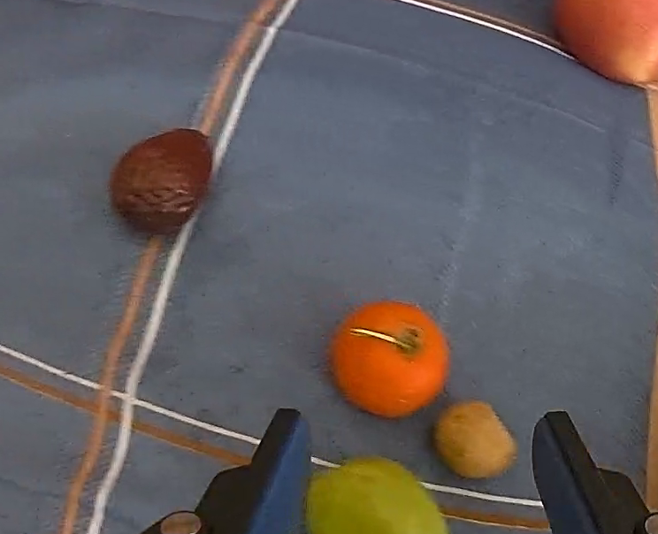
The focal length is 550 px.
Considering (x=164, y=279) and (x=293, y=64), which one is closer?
(x=164, y=279)

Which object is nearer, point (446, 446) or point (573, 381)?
point (446, 446)

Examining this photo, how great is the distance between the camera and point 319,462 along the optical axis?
166mm

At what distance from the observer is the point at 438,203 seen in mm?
201

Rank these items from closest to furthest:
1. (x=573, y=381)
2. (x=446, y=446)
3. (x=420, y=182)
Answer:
1. (x=446, y=446)
2. (x=573, y=381)
3. (x=420, y=182)

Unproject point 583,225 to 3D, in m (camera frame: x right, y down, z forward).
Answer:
(0.101, -0.017, 0.200)

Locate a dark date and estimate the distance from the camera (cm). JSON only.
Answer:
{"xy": [160, 180], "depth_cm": 17.5}

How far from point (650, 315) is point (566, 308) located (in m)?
0.04

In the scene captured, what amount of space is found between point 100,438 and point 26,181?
0.11 m

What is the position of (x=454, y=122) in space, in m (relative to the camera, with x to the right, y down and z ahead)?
(0.051, -0.060, 0.216)

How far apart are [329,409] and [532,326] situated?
3.09 inches

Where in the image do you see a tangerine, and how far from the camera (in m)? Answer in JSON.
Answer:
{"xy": [390, 357], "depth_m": 0.153}

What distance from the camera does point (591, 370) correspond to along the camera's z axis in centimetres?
17.9

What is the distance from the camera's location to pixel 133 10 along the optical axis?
23.6cm

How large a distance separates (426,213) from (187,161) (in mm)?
89

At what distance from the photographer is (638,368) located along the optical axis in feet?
0.59

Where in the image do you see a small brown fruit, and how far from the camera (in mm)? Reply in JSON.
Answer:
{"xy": [476, 439], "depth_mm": 152}

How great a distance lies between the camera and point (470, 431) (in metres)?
0.15

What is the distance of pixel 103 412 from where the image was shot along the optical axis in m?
0.17

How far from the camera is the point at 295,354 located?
0.586 ft
